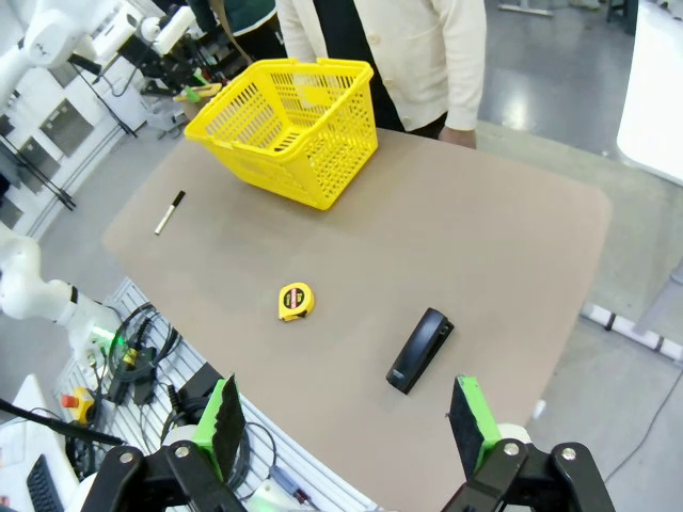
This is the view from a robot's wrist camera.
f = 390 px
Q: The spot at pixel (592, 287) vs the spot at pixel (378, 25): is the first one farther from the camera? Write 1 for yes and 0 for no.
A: 1
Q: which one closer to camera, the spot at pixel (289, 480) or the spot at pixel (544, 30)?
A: The spot at pixel (289, 480).
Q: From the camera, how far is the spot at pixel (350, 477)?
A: About 469 mm.
